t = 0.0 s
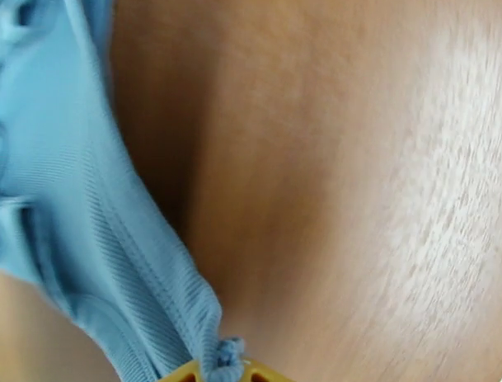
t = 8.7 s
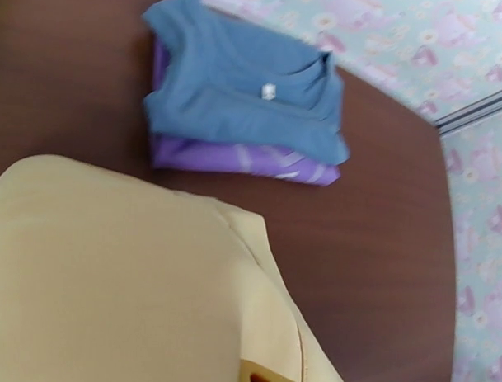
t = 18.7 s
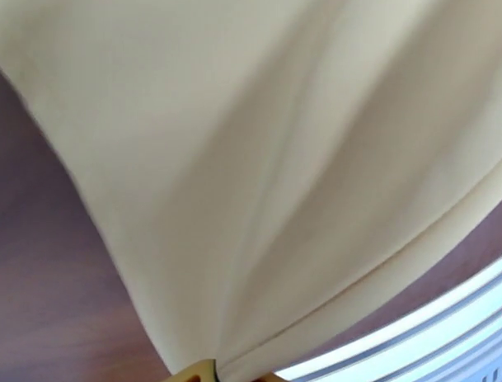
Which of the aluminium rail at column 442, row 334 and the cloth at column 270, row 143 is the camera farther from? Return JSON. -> {"answer": "aluminium rail"}
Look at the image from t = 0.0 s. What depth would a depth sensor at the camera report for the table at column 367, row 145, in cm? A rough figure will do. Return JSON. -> {"answer_cm": 13}
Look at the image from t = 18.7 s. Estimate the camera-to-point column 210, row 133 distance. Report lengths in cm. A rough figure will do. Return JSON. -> {"answer_cm": 14}
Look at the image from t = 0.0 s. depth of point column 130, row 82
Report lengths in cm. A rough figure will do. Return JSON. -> {"answer_cm": 15}
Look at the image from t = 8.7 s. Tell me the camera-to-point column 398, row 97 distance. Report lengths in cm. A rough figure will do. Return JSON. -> {"answer_cm": 66}
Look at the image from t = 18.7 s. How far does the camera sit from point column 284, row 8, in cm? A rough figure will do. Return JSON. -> {"answer_cm": 12}
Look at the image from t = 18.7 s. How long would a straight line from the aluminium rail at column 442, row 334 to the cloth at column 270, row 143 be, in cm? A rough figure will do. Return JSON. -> {"answer_cm": 15}
